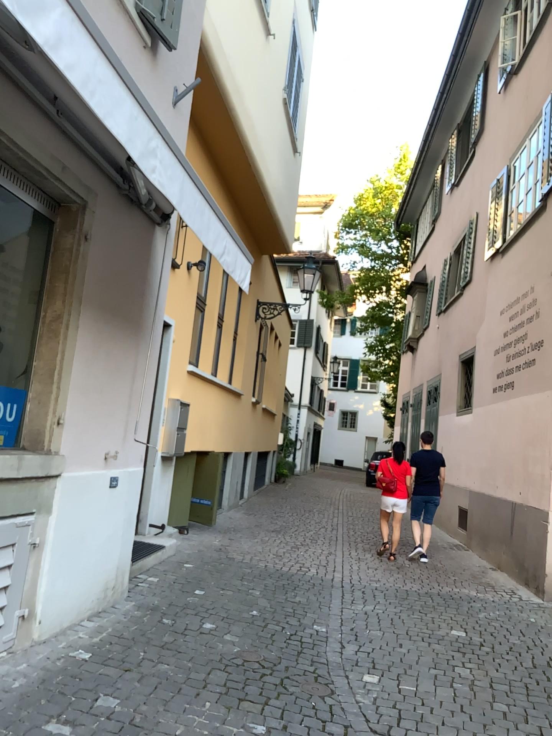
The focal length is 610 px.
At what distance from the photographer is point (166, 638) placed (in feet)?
12.9

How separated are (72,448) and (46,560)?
66 centimetres

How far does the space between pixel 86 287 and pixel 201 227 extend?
0.93 meters

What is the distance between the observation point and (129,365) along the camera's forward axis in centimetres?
452

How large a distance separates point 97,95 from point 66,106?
135cm

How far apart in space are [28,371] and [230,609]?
233 centimetres

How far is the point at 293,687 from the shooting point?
11.5 feet

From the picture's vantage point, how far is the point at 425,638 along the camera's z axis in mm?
4555

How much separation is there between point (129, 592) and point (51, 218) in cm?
281

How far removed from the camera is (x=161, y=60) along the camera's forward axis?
451 cm

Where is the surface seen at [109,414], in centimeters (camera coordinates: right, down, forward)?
(-116, 38, 430)

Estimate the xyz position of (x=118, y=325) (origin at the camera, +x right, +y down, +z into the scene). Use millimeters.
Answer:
(-1101, -246, 4312)

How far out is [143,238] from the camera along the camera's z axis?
4617 millimetres

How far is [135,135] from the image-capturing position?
2492 mm

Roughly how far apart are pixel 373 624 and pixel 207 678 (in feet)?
5.77

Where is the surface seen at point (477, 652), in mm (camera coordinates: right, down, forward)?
(1439, 2082, 4375)

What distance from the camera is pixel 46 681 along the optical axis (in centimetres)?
310

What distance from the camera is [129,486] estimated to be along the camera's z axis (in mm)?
4574
